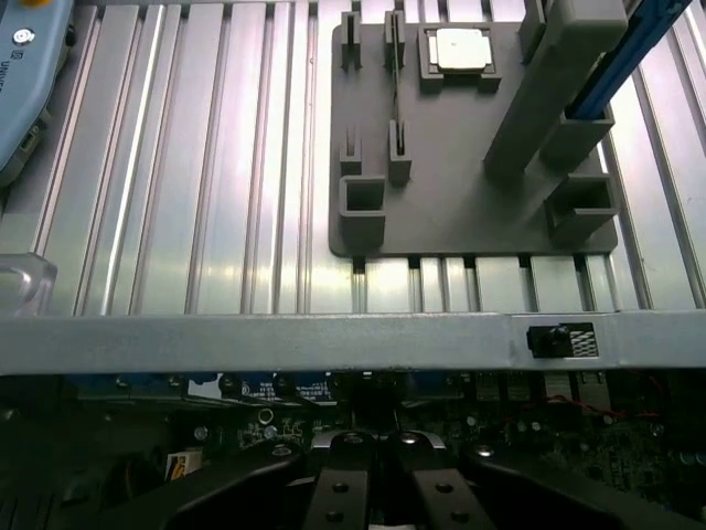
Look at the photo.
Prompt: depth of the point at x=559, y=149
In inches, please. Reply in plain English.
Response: The photo places the point at x=559, y=149 at a depth of 12.8 inches.

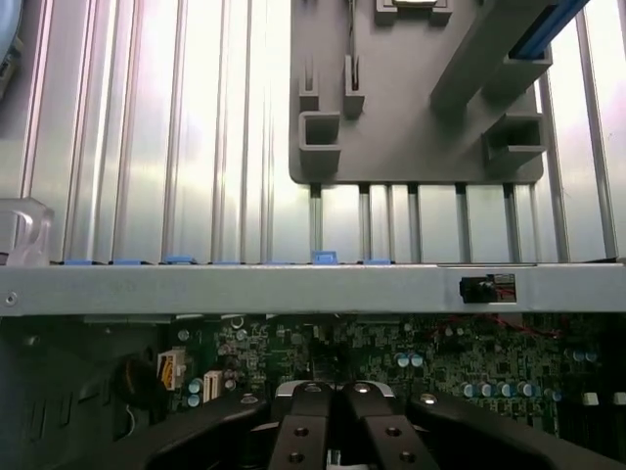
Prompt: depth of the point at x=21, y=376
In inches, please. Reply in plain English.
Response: The photo places the point at x=21, y=376 at a depth of 5.7 inches.

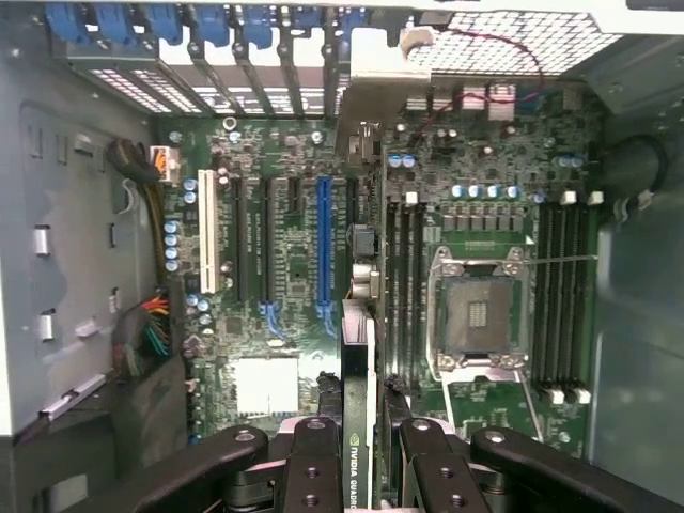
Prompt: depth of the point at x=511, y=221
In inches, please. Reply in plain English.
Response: The photo places the point at x=511, y=221 at a depth of 12.1 inches.

